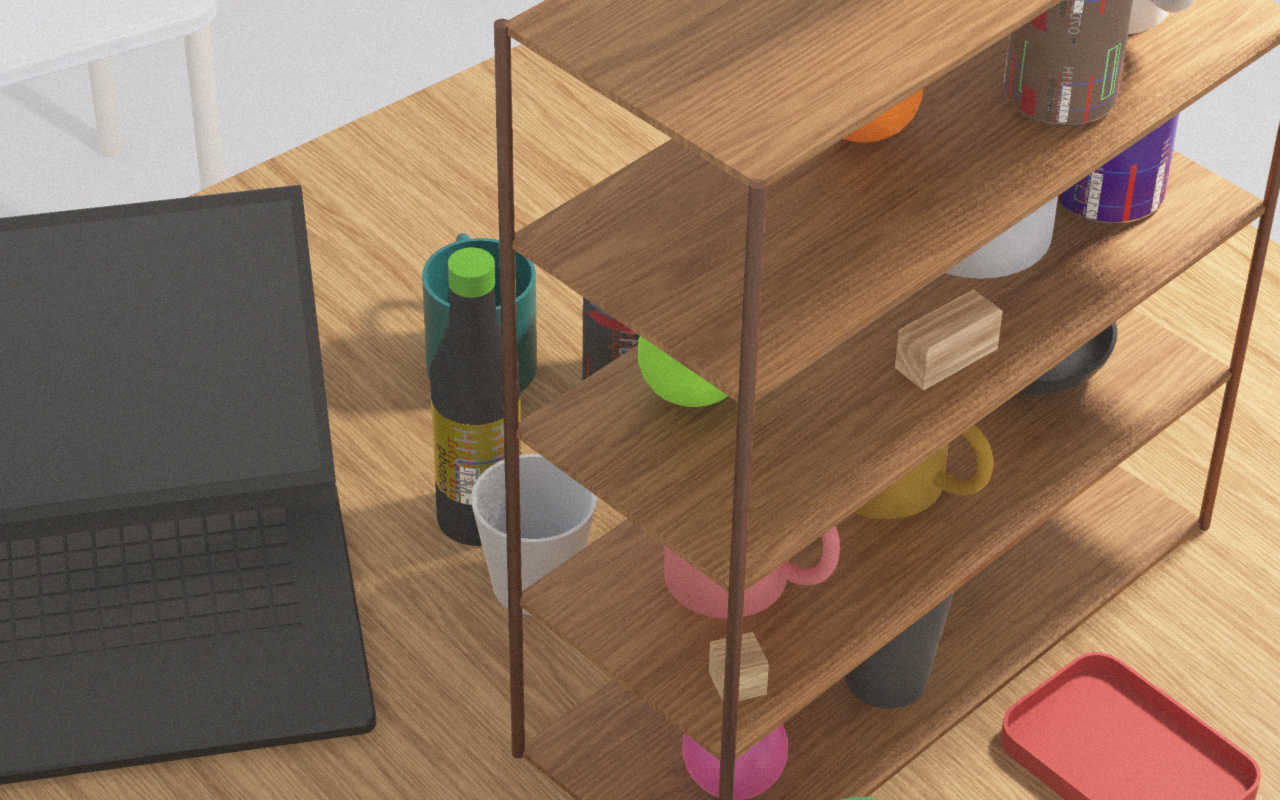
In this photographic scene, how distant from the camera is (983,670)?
6.372ft

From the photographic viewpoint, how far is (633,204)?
5.315 ft

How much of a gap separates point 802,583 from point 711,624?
6.1cm

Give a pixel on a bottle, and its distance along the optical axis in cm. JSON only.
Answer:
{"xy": [467, 393], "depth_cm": 193.2}

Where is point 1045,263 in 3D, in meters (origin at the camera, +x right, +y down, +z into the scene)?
(0.250, -0.084, 1.809)

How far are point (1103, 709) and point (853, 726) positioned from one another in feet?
0.545

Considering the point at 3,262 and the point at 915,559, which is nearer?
the point at 915,559

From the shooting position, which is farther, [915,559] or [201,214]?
[201,214]

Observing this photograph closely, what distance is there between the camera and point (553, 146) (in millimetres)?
2357

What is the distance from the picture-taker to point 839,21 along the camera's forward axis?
59.31 inches

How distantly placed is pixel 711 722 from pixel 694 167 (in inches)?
12.92

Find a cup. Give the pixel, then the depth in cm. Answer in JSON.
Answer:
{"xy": [543, 520], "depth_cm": 200.3}

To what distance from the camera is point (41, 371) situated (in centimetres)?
201.0

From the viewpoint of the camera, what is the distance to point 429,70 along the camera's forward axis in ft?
12.185

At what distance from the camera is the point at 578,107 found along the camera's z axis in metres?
2.396

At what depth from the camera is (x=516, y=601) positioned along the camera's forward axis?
1.788 metres

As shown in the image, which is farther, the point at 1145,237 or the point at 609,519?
the point at 609,519

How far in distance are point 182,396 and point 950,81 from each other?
2.034ft

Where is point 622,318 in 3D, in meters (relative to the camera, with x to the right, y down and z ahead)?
(-0.009, -0.043, 1.552)
